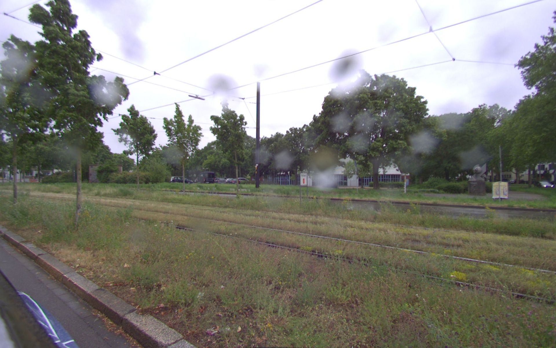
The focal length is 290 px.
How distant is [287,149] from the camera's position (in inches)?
1736

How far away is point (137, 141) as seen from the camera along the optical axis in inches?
948

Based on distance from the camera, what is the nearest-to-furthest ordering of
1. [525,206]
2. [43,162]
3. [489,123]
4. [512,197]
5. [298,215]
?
[298,215] → [525,206] → [512,197] → [43,162] → [489,123]

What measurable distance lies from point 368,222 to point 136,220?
7423 mm

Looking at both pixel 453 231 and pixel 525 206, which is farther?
pixel 525 206

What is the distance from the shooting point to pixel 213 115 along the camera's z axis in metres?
17.7

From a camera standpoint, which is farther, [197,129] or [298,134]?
[298,134]

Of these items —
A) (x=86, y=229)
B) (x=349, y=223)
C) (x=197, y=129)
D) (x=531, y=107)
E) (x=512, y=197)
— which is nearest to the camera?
(x=86, y=229)

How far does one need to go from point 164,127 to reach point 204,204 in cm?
813

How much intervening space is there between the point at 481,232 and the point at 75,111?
1082 cm

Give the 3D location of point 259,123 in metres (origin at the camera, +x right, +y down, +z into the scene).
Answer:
(-1.57, -5.17, 30.98)

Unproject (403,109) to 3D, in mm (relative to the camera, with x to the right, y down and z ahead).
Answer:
(11868, -5624, 26373)

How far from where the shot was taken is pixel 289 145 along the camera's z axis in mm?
44665

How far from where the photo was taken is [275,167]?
48.3 meters

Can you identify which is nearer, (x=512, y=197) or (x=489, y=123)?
(x=512, y=197)

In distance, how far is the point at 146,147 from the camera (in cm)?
2378

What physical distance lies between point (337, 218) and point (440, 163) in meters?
48.3

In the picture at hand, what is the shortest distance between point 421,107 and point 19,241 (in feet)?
97.7

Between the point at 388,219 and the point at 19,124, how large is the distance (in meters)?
14.7

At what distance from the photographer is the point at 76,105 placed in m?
7.09

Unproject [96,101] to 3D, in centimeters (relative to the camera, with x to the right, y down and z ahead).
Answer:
(-469, -182, 764)

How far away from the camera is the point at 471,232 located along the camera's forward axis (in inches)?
302

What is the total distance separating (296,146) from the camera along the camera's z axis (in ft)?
161
